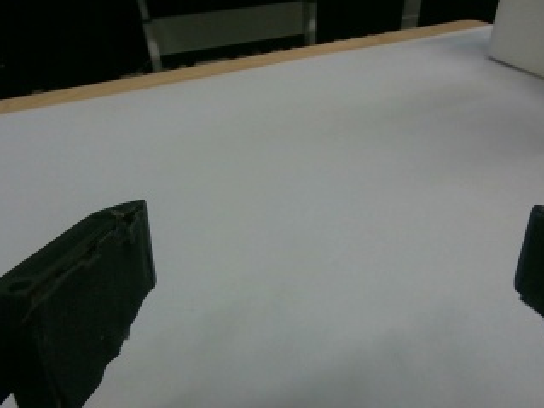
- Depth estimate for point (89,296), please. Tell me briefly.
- Close to 6.9 centimeters.
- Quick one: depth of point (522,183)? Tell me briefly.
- About 24.6 centimeters from the camera.
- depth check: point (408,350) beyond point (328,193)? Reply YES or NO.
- NO.
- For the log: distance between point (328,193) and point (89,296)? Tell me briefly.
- 19.2 centimeters
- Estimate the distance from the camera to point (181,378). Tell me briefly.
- About 15.7 centimeters from the camera.
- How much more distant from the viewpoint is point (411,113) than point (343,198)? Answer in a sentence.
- Depth difference is 9.0 centimeters.
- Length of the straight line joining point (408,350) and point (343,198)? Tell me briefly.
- Somewhere around 10.8 centimeters.
